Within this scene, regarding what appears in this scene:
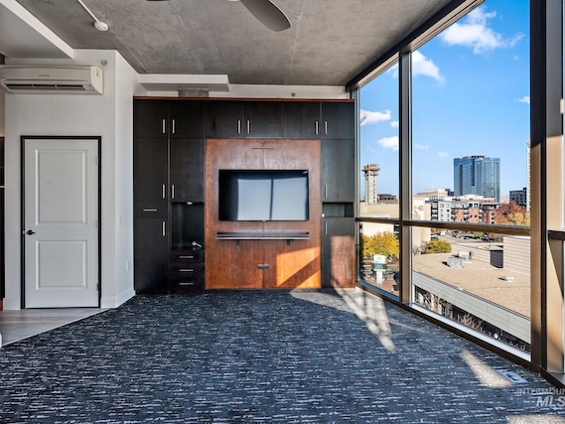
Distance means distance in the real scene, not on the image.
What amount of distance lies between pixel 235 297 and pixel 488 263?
3010mm

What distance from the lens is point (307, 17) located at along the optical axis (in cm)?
368

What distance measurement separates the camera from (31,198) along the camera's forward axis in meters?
4.32

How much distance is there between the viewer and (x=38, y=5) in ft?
11.1

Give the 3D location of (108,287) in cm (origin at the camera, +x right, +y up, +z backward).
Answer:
(-208, -90, -441)

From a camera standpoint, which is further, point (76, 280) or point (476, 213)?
point (76, 280)

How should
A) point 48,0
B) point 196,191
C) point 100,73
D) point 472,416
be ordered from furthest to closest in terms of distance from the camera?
point 196,191 → point 100,73 → point 48,0 → point 472,416

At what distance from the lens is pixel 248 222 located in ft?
17.5

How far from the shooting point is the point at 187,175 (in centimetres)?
513

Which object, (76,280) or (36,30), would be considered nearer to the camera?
(36,30)

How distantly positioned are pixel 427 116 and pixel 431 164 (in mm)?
503

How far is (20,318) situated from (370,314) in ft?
12.4

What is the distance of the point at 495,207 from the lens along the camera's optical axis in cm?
310

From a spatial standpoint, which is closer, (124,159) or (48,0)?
(48,0)

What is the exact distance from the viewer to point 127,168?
486 cm

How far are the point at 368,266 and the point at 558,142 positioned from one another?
3095mm

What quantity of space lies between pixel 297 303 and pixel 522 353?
7.90ft

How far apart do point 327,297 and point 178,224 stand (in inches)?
92.1

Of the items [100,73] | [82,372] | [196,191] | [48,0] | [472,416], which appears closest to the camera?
[472,416]

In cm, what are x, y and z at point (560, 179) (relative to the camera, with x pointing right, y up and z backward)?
(181, 21, -250)

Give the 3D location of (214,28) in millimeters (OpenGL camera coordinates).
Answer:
(-709, 1923, -3890)

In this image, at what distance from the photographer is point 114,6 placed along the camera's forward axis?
11.3ft

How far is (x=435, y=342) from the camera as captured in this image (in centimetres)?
322
